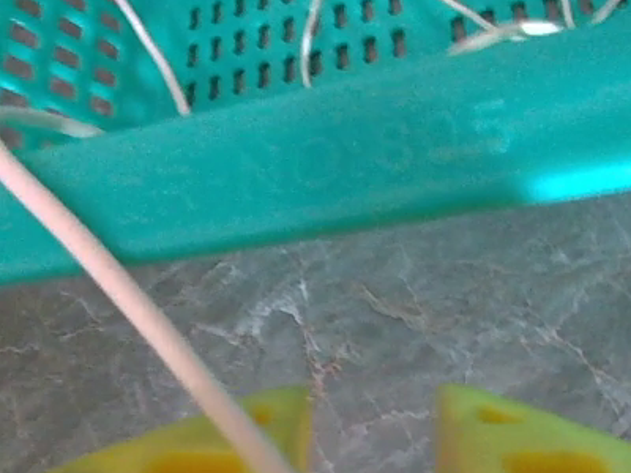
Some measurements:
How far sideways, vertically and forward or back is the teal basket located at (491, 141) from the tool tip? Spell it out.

One centimetre right, five centimetres up, two centimetres back

